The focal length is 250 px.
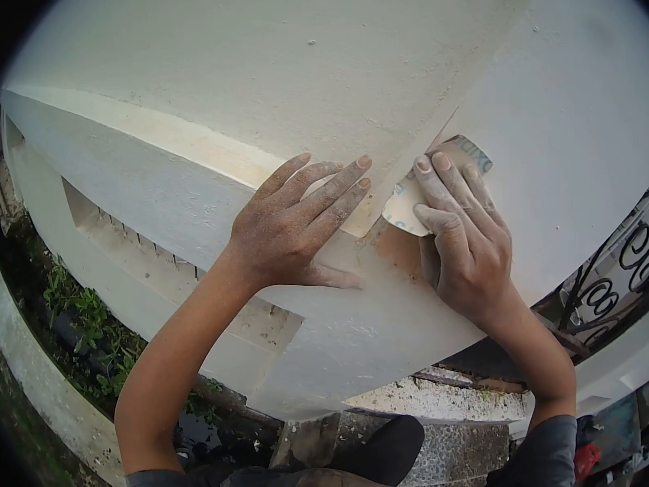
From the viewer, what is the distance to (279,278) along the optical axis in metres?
0.227

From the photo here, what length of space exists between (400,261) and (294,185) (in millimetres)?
120

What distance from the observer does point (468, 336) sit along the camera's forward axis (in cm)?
29.4

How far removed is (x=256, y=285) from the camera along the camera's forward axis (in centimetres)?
23.0

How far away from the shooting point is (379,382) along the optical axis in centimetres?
44.0

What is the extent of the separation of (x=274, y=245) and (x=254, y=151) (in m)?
0.118

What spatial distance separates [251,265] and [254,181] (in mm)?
77

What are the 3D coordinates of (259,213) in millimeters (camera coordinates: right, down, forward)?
(-54, -25, 202)

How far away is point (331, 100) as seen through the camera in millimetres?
202

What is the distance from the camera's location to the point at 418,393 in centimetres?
66.0

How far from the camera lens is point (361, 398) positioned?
0.594 meters

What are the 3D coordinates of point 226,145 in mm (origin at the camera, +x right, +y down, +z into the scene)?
(-108, -107, 242)

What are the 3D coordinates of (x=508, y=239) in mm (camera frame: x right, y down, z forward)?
(134, -4, 147)

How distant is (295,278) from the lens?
0.752 ft

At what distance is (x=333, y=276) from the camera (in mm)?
241

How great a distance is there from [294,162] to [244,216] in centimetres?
6.5

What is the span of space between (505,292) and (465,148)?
0.389 ft

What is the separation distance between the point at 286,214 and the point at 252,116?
0.408 ft
